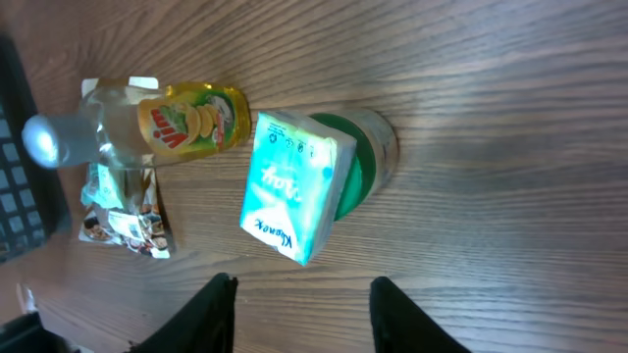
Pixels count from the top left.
what is distance of the surface at (x=146, y=165) to the camera
Use centimeters.
22.9 cm
Length of the straight line joining the surface at (x=611, y=75) and the surface at (x=167, y=51)? Use centimeters.
37.1 cm
When you look at this photo, can you tell me which of the two, the surface at (x=611, y=75) or the surface at (x=167, y=51), is positioned farther away from the camera that took it?
The surface at (x=167, y=51)
distance from the surface at (x=167, y=186) to the surface at (x=98, y=75)? Use centimeters.
17.5 cm
Distance of the surface at (x=167, y=186) from the lens? Use centimeters.
39.8 cm
For this image, determine the depth of the surface at (x=534, y=179). Use centimeters.
20.8 cm
Tell me the distance between the camera and the surface at (x=98, y=75). Use centimeters.
41.2 cm
